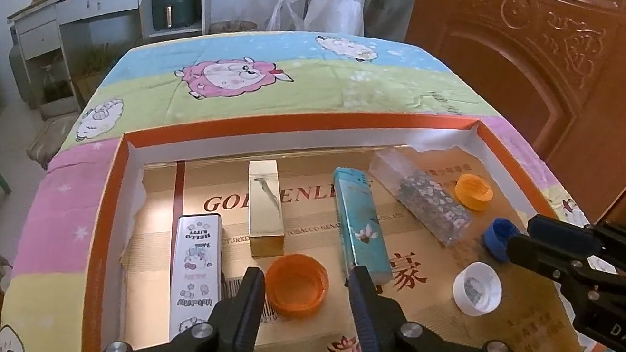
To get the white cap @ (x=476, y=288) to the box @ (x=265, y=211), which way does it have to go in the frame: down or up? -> up
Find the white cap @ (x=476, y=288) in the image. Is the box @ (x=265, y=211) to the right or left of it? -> left
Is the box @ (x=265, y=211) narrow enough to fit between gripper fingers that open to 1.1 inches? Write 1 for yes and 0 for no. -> 1
